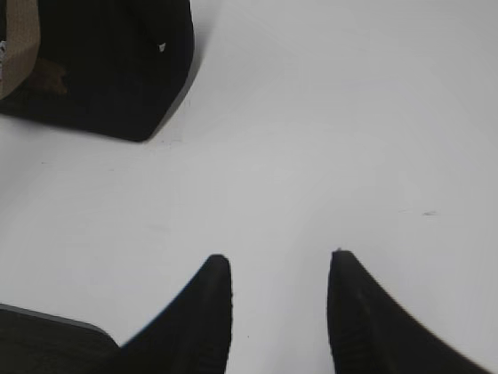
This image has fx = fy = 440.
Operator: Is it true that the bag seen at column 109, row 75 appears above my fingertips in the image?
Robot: Yes.
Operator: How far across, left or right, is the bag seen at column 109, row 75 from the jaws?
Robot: Should be 13.8 centimeters left.
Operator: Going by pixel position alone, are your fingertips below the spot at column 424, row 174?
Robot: Yes.
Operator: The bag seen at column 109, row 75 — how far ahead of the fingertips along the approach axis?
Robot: 28.0 centimeters.
